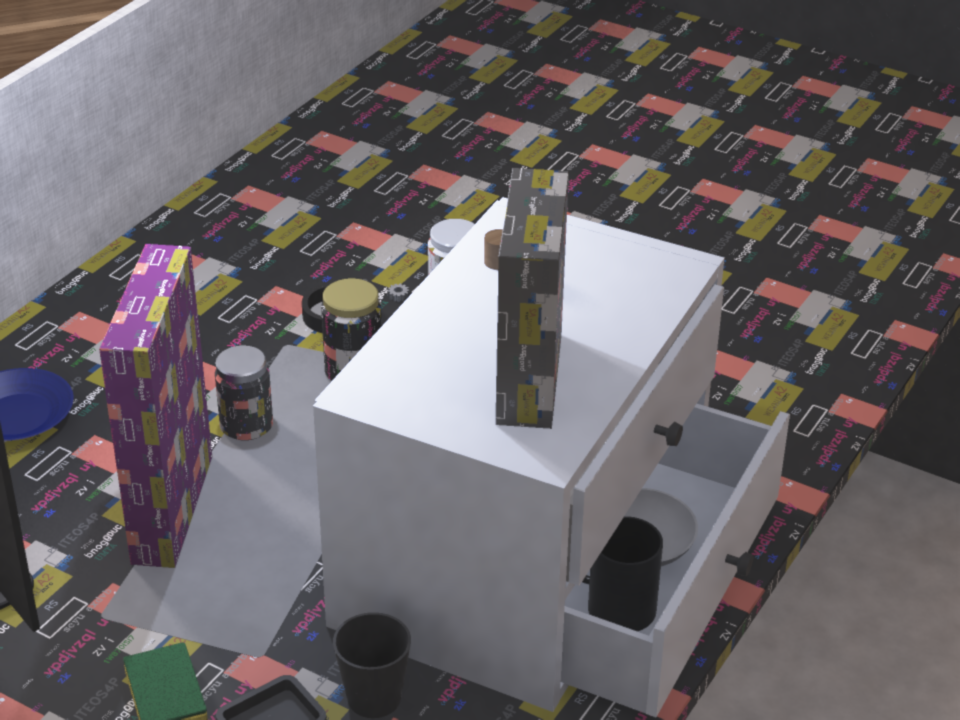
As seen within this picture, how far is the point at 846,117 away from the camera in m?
3.059

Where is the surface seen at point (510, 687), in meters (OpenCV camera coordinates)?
(0.034, 0.361, 2.026)

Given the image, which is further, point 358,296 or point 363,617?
point 358,296

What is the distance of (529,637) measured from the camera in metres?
1.966

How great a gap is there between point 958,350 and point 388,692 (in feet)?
5.891

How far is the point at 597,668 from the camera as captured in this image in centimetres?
198.8

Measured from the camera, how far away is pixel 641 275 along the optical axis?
2114 millimetres

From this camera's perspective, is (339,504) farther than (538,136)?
No

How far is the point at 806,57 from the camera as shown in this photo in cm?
322.5

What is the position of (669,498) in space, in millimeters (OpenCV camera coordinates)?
(229, 167, 2217)

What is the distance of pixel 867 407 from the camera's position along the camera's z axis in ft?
8.026

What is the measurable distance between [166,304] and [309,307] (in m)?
0.554

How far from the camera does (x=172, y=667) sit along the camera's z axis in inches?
79.87

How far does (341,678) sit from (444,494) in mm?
289

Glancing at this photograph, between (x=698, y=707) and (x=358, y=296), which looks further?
(x=698, y=707)

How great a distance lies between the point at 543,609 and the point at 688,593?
0.520 feet

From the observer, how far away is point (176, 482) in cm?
216.5
